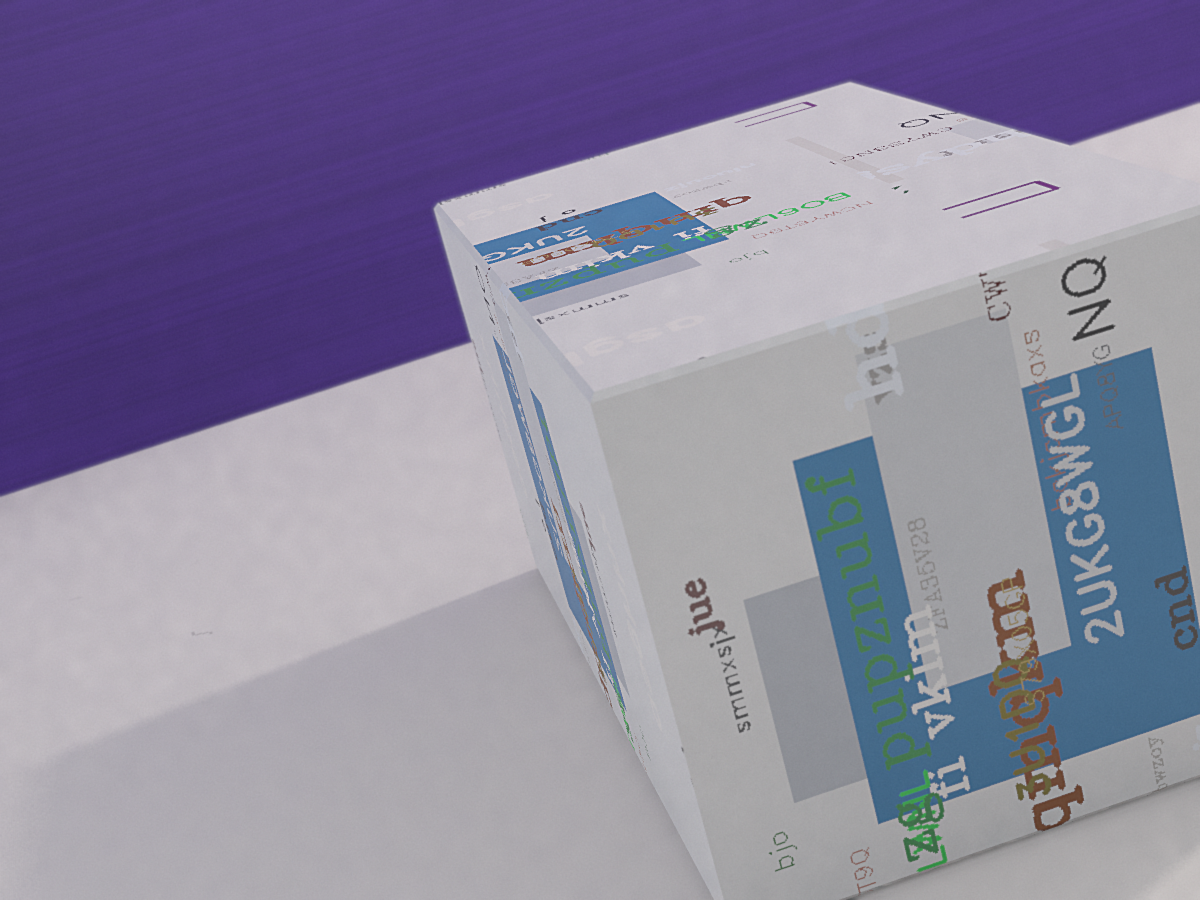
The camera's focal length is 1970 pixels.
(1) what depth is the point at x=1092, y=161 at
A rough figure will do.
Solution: Approx. 231 millimeters
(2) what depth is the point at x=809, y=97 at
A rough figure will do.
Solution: Approx. 316 millimeters
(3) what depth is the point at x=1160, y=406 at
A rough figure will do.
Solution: Approx. 207 millimeters
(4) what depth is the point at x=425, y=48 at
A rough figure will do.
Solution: Approx. 601 millimeters
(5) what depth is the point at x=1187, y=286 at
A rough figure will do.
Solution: Approx. 204 millimeters
